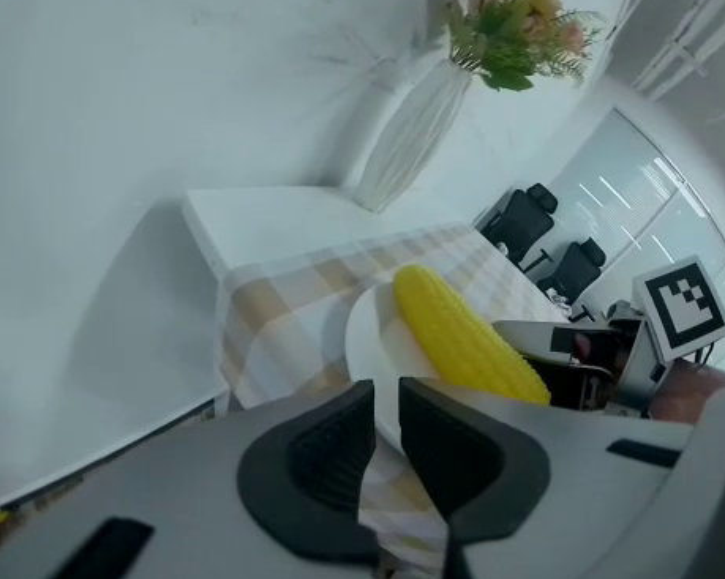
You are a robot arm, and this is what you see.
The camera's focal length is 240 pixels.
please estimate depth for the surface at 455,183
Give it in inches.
27.8

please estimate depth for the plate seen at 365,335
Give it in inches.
6.3

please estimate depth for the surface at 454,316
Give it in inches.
6.5

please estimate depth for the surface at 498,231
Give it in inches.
75.6

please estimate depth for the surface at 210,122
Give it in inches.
6.0

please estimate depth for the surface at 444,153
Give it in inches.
19.5

